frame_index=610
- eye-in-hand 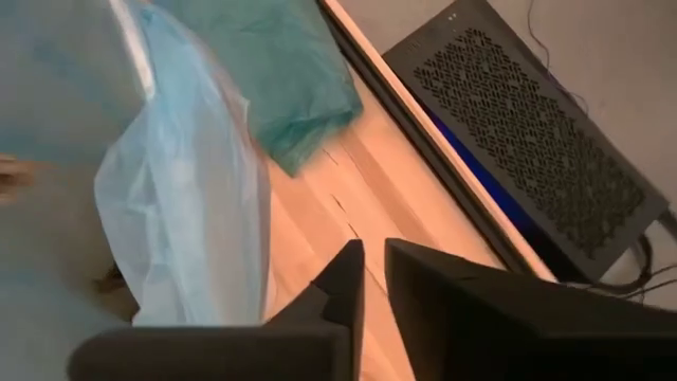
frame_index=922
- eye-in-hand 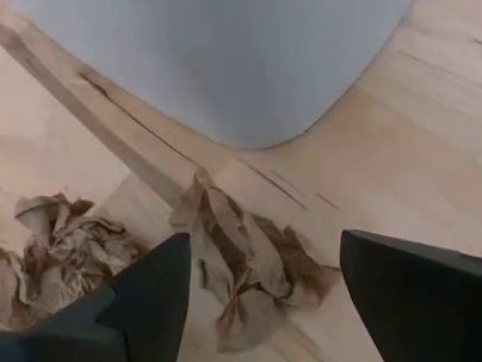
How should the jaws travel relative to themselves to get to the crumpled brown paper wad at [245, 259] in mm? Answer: left: 4, down: 22 and forward: 27
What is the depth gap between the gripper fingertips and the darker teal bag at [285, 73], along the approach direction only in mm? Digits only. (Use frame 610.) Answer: 361
